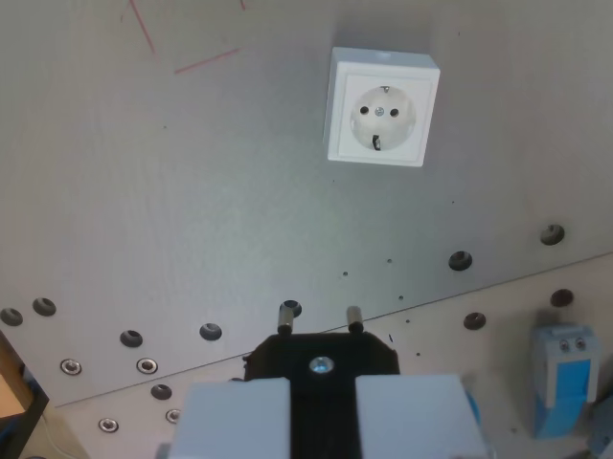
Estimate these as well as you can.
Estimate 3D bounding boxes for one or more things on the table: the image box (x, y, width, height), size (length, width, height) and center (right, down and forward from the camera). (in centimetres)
- white power socket: [324, 48, 116, 118]; [6.3, 6.1, 5.4]; [4.3, -7.9, 36.8] cm
- blue gray terminal block: [531, 324, 70, 115]; [11.7, 4.2, 4.0]; [20.9, 12.7, 48.2] cm

